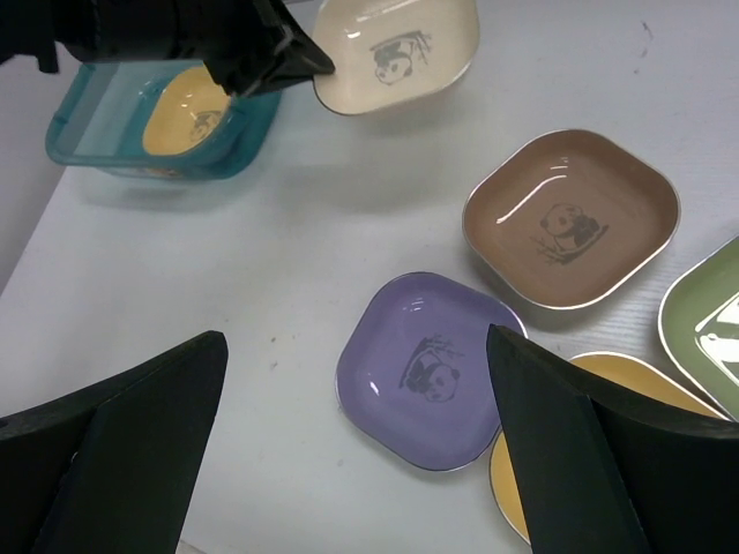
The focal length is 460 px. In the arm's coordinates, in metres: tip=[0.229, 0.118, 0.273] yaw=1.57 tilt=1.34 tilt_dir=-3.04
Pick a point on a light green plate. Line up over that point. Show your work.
Light green plate: at (707, 335)
Going straight down, the gripper lands at: (489, 430)
Error right in the picture ≈ 0.160 m
Error up in the picture ≈ 0.054 m
Picture right, in the arm's axes = (cos(yaw), sin(yaw)) = (cos(1.57), sin(1.57)) = (0.001, 1.000)
Picture up, in the arm's axes = (-sin(yaw), cos(yaw)) = (-1.000, 0.001)
Move = error right * picture right + error up * picture up = 0.160 * (0.001, 1.000) + 0.054 * (-1.000, 0.001) = (-0.054, 0.160) m
Goal = tip + move = (0.229, 0.118) + (-0.054, 0.160) = (0.175, 0.278) m
Length of the move = sqrt((-0.054)^2 + 0.160^2) = 0.169 m
Lined up already (within 0.02 m)? 0.169 >= 0.02, so no
